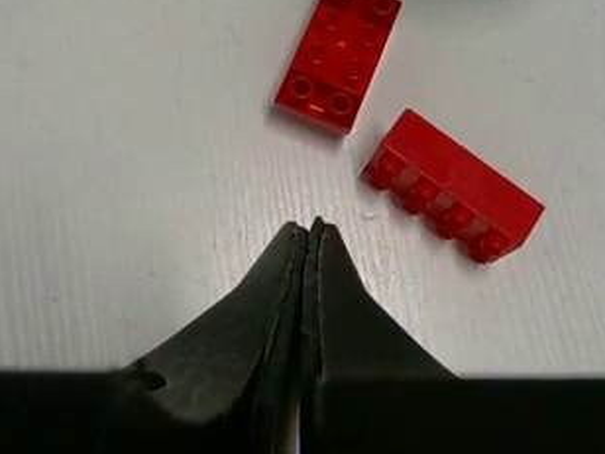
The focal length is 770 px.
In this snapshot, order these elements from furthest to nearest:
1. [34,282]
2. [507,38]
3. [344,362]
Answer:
[507,38] > [34,282] > [344,362]

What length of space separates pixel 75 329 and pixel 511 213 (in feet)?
0.531

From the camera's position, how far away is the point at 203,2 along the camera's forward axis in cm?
31.7

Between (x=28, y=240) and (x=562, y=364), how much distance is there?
20.7 cm

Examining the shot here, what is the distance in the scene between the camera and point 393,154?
0.919ft

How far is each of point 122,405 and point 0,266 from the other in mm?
264

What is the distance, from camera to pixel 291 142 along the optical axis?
1.008 ft

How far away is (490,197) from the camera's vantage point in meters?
0.279

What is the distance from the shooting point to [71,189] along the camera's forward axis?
11.49 inches

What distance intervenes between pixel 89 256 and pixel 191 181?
46mm

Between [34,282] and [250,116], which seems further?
[250,116]

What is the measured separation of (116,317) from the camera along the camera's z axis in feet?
0.928

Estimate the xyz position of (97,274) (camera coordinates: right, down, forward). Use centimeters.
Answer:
(-7.4, 1.7, 28.6)

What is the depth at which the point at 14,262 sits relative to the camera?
283 mm

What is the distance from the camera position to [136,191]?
0.295m

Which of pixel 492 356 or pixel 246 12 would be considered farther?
pixel 246 12

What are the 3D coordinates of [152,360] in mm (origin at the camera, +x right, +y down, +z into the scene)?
(-17, 15, 88)

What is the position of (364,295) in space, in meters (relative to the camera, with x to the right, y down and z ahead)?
(0.009, 0.009, 0.110)

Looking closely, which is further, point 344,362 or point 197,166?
point 197,166

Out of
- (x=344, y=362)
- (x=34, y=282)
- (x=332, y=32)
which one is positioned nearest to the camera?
(x=344, y=362)

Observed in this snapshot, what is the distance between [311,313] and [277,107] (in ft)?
0.711

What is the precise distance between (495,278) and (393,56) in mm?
102

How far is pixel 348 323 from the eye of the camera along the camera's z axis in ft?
0.321
